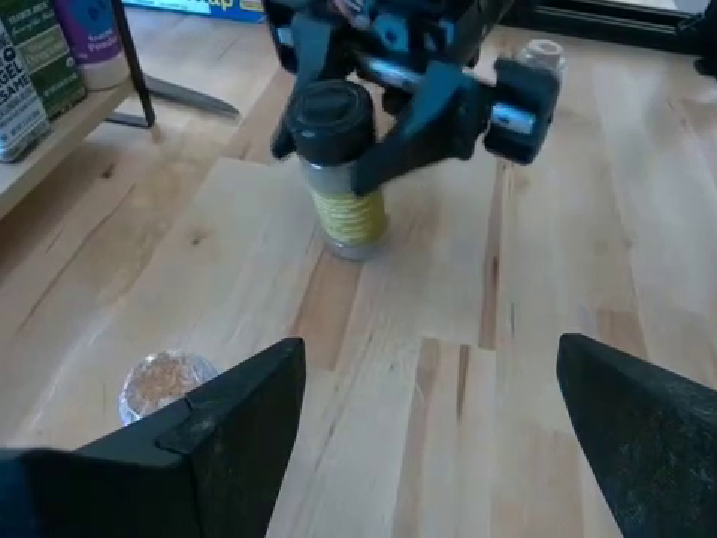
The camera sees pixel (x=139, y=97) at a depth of 38.2 cm.
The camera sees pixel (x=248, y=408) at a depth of 7.5 cm.
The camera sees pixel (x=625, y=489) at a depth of 7.9 cm.
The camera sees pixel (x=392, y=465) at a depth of 23.1 cm.
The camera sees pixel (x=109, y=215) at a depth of 33.3 cm.
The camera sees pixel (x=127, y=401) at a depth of 18.7 cm.
